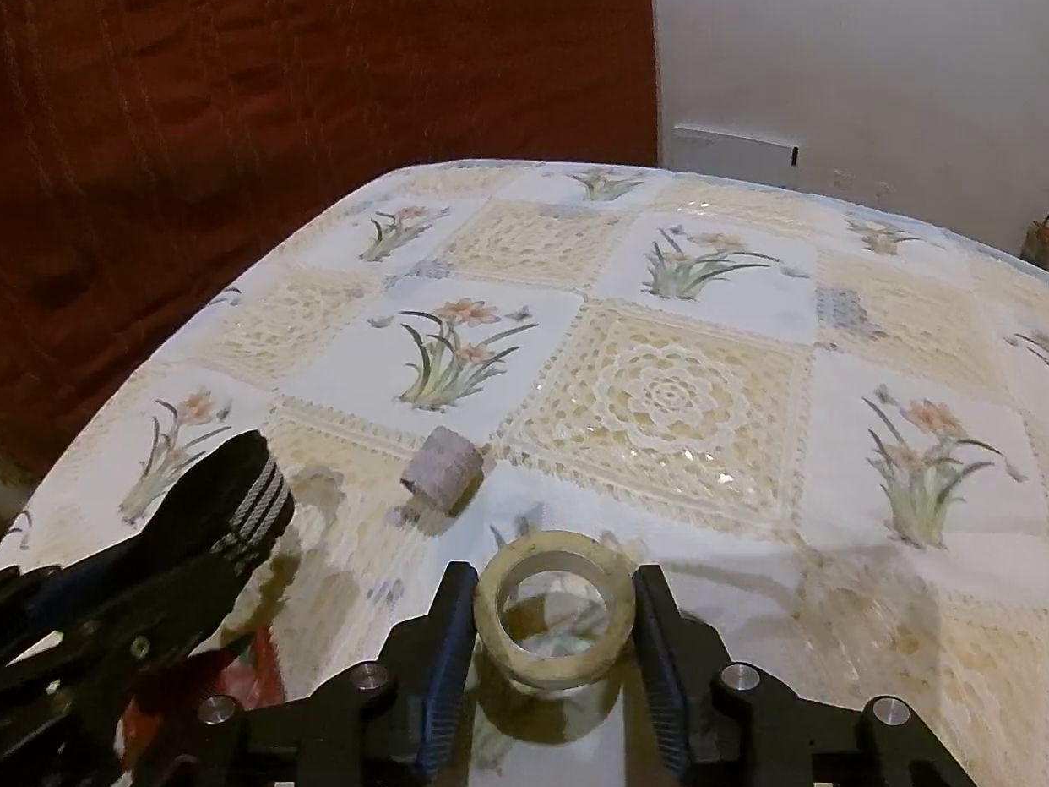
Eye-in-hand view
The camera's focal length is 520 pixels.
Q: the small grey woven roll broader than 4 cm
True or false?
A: False
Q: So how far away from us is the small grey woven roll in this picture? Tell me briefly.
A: Close to 15.7 cm.
